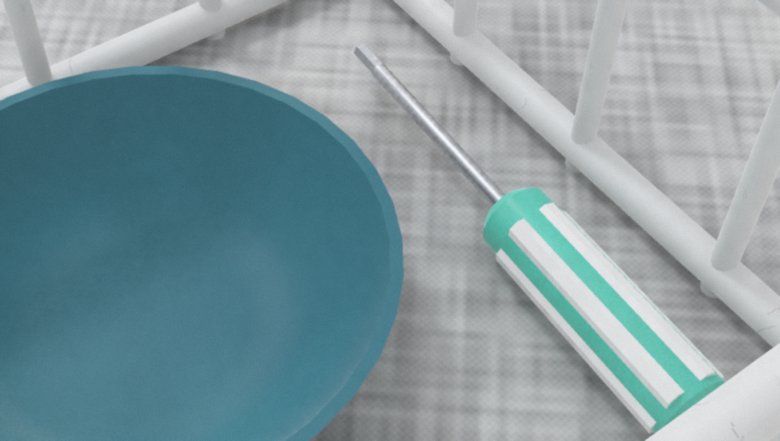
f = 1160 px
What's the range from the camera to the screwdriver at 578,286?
10.5 in
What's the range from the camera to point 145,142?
11.8 in
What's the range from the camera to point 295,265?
11.2 in
